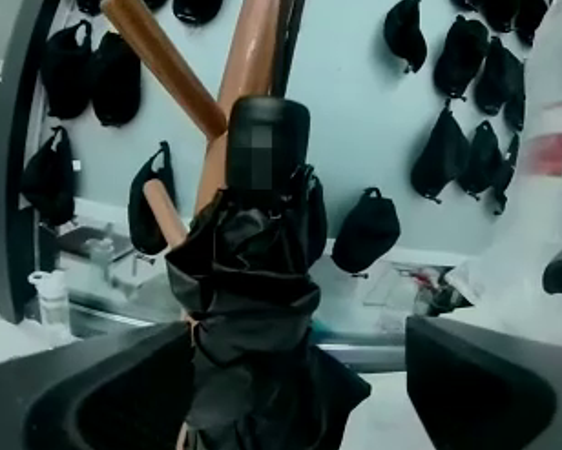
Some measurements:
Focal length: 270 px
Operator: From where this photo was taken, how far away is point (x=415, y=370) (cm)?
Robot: Approximately 7.7cm.
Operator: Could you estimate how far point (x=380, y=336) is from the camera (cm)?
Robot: Approximately 97.3cm.
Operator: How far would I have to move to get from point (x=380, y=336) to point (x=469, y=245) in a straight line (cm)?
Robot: Approximately 46.7cm.
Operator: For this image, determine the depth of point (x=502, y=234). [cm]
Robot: Approximately 32.5cm.
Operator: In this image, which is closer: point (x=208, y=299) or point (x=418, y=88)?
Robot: Point (x=208, y=299).
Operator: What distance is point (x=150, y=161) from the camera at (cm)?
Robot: Approximately 65.6cm.
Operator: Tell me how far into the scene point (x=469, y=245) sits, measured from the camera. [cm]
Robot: Approximately 84.7cm.
